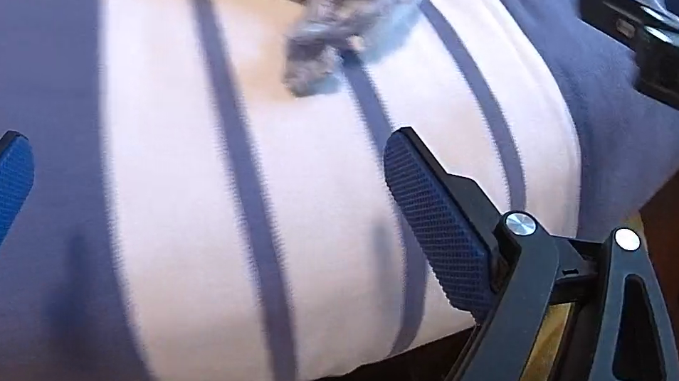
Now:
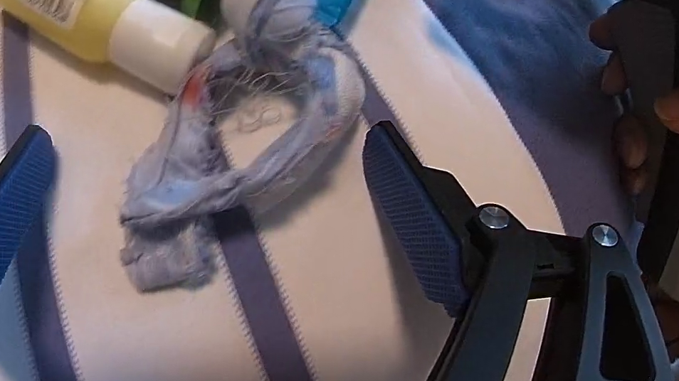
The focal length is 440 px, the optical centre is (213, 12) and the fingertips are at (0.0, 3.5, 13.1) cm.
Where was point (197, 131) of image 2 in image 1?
[326, 6]
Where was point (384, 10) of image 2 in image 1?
out of view
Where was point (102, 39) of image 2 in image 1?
out of view
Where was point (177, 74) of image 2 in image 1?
out of view
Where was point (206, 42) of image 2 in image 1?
out of view
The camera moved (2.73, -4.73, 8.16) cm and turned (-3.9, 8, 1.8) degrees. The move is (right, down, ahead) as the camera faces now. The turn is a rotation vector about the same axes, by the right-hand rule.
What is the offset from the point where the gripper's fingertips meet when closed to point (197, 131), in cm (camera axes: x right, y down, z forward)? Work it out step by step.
Match in image 1: (326, 6)
Lens distortion: small
With the camera's turn undone = (326, 6) rotated by (3.9, -8, -1.8) degrees = (262, -26)
Shift in y = -26 - 131 = -157 px
Pixels from centre = -26 - 12 = -38 px
Depth = (focal length × move down - pixels from centre × move ahead) / shift = (440 × (-4.73) - (-38) × 8.16) / (-157) = (-2081.2 - (-310.08)) / (-157) = -1771.12 / (-157) = 11.3 cm
Right of the camera = (x - centre x) × depth / focal length = (197 - 213) × 11.3 / 440 = -0.4 cm
Down from the camera = (y - centre y) × depth / focal length = (131 - 12) × 11.3 / 440 = 3.1 cm
Offset = (right, down, depth) - fingertips = (-0.4, 3.1, 11.3) - (0.0, 3.5, 13.1) = (-0.4, -0.4, -1.8) cm
If I closed now, would that point be between the fingertips? yes
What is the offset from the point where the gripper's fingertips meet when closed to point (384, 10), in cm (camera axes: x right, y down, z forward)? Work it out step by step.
Match in image 1: out of view, so can't triangulate
Depth by eye ≈ 15.8 cm
Right of the camera ≈ 6.5 cm
Down from the camera ≈ -0.1 cm
Offset = (right, down, depth) - fingertips = (6.5, -0.1, 15.8) - (0.0, 3.5, 13.1) = (6.5, -3.6, 2.7) cm
If I closed now, would that point be between the fingertips? no
